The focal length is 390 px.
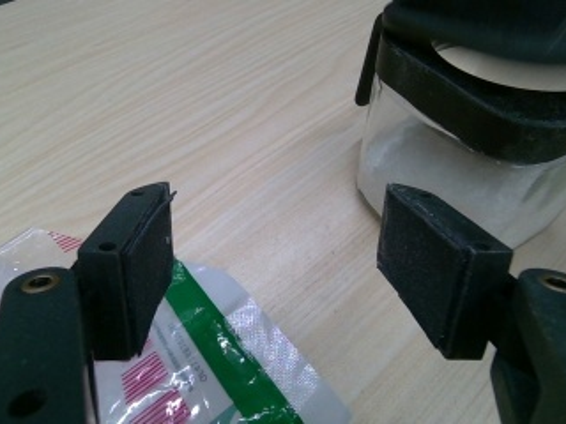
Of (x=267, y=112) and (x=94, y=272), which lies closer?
(x=94, y=272)

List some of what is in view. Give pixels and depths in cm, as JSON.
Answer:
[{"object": "container", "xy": [462, 166], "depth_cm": 13.8}]

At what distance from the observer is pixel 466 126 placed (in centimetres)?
12.0

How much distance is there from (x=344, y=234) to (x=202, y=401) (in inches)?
4.16

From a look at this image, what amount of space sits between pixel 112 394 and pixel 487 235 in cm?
10.3

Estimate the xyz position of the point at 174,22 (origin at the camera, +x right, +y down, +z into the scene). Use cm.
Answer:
(-9.8, -17.1, 33.7)

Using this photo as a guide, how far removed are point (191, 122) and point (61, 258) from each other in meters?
0.138

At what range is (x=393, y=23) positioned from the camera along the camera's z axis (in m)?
0.136

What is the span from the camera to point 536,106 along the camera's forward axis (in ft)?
0.370

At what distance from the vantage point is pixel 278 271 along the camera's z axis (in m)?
0.173

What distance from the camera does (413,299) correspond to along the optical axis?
3.55 inches

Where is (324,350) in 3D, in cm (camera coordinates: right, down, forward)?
(1.6, 5.4, 15.0)

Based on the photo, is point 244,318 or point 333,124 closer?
point 244,318

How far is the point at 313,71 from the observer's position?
277 millimetres

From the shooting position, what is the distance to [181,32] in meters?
0.323

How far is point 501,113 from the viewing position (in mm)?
111

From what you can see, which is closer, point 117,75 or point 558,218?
point 558,218

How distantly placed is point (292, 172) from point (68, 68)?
0.702 feet
